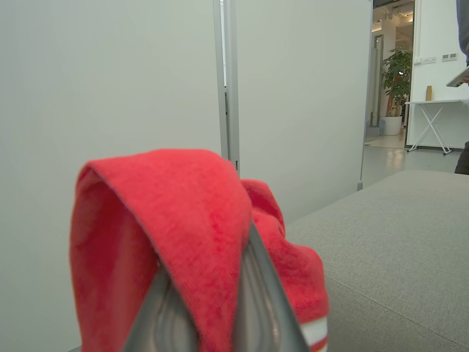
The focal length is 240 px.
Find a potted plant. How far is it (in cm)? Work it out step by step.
Location: (395, 77)
Endpoints: (396, 134), (397, 47)
Apparent size = √((397 - 396)² + (134 - 47)²) = 87 px
True size ≈ 154.2 cm
Depth = focal length · true size / apparent size = 240 · 154.2 / 87 = 425.4 cm
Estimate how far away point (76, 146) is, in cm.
55.3
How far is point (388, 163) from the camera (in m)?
3.083
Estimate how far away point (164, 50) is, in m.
0.644
